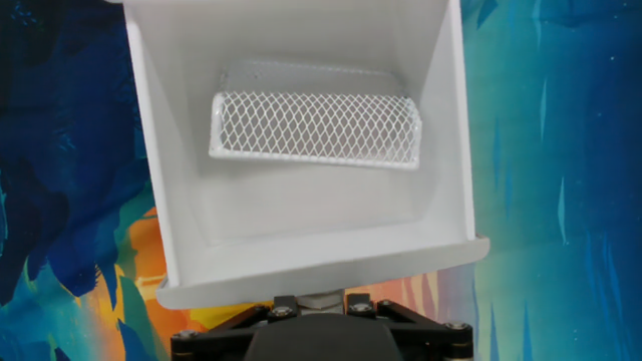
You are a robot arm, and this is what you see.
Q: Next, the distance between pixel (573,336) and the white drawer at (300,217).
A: 32.1 cm.
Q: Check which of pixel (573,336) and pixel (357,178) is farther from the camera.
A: Pixel (573,336).
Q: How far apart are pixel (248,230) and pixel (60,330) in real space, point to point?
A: 21.4 cm.
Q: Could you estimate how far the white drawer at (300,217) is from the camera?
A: 30.8 cm.
